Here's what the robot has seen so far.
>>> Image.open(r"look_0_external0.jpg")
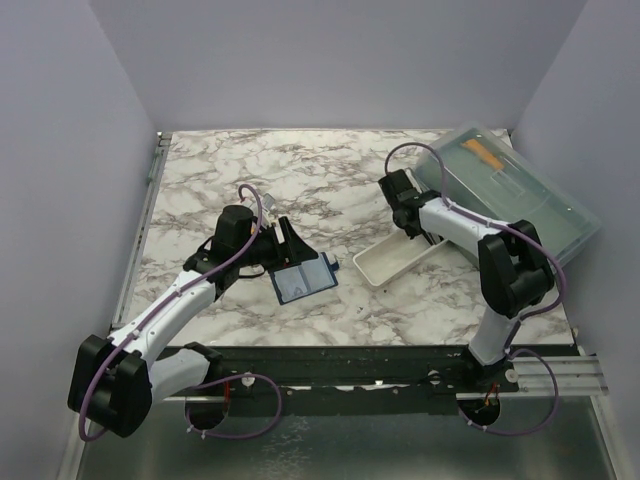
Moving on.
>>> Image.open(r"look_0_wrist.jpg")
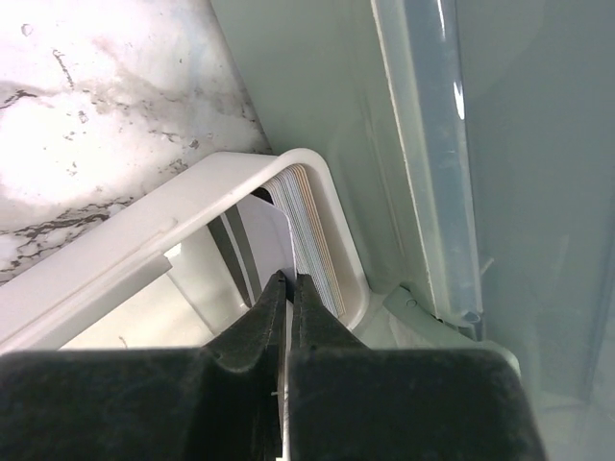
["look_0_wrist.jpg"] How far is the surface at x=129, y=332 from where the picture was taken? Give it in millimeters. 180
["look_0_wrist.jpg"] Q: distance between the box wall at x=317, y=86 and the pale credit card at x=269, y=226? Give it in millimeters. 51
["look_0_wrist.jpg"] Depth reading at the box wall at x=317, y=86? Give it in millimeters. 127
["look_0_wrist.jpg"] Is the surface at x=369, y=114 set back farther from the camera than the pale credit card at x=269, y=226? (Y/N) N
